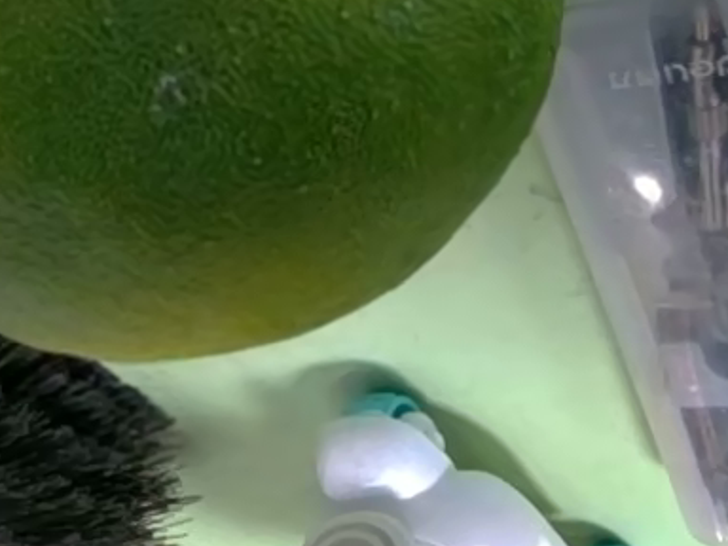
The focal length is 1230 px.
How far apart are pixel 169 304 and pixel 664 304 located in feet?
0.302

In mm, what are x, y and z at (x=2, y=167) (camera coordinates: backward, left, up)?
(-96, 29, 8)

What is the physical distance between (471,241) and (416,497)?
1.97 inches

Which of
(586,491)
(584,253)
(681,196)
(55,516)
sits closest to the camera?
(681,196)

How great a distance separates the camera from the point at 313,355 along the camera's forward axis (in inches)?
8.85

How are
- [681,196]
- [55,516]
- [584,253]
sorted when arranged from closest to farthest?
1. [681,196]
2. [584,253]
3. [55,516]

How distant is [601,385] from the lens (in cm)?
21.6

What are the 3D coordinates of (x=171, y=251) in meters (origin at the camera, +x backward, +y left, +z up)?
(-0.099, 0.016, 0.002)

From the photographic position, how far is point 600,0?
141mm

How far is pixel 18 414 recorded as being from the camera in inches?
8.73

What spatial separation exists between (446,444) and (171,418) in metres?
0.056

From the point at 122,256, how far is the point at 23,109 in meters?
0.015

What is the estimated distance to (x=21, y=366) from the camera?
225 millimetres

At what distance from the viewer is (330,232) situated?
0.332ft

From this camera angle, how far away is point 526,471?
0.246 metres

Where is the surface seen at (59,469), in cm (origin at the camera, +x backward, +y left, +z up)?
(-22.6, 5.7, -3.6)

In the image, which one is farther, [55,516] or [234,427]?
[234,427]

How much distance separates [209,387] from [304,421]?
20 mm

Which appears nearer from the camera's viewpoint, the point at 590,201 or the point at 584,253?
the point at 590,201

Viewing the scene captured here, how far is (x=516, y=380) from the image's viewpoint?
0.220 m

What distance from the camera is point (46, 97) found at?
0.302ft
